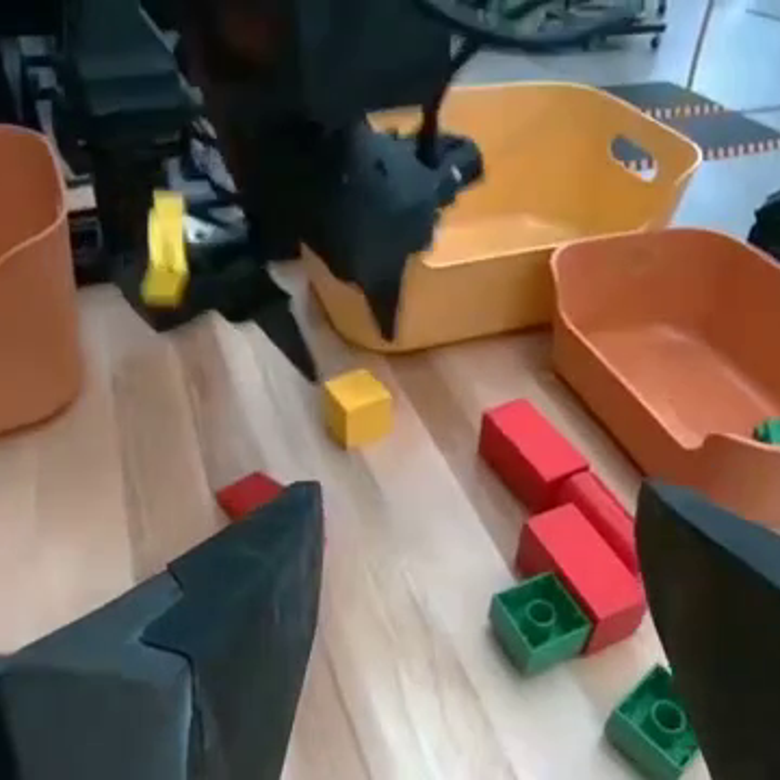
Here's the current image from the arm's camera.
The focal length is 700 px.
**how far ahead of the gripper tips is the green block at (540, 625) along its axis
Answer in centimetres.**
15.3

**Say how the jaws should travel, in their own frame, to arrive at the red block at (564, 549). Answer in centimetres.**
6.0 right; 12.7 down; 18.5 forward

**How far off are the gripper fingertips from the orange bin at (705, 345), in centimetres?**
44.0

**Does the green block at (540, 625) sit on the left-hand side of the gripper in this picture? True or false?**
false

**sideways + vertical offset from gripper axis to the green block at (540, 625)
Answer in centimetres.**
4.5 right; 14.5 down

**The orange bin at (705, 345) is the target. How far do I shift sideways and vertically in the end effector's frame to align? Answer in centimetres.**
19.8 right; 8.8 down

